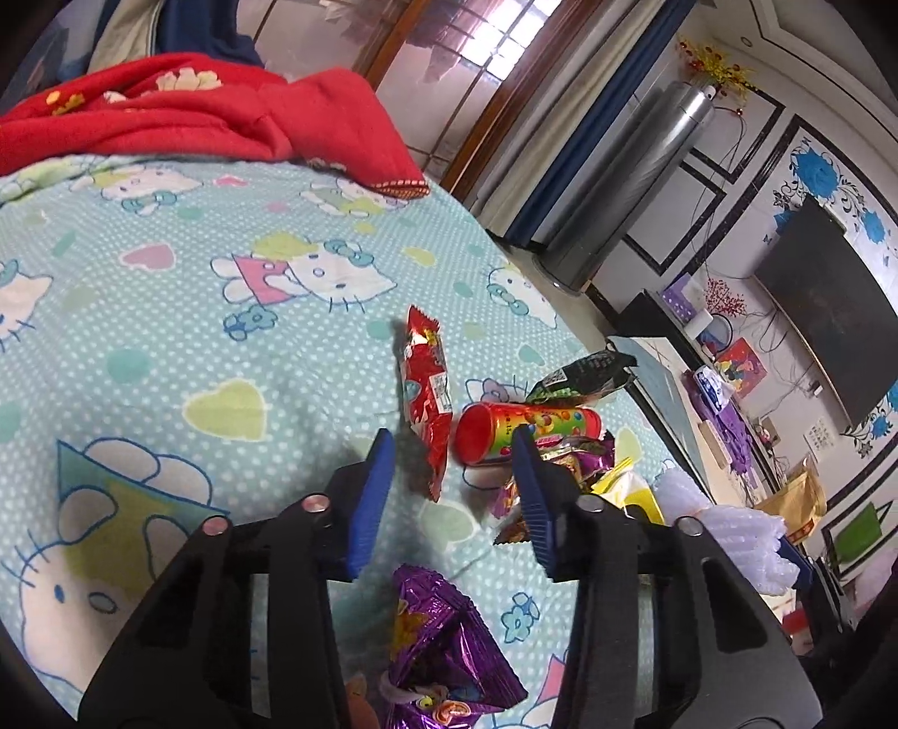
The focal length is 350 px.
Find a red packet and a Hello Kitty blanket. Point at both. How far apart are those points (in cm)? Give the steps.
Red packet: pixel (428, 406), depth ~ 16.1 cm
Hello Kitty blanket: pixel (201, 325), depth ~ 13.7 cm
Difference in the image plane ~ 11.8 cm
Depth difference = 16.1 - 13.7 = 2.4 cm
Distance = sqrt(difference in the image plane**2 + depth difference**2) = sqrt(11.8**2 + 2.4**2) = 12.0 cm
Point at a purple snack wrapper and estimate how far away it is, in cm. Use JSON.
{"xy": [441, 651], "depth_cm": 7.6}
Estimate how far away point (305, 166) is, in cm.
31.6
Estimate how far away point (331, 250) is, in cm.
23.2
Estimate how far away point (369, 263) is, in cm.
24.6
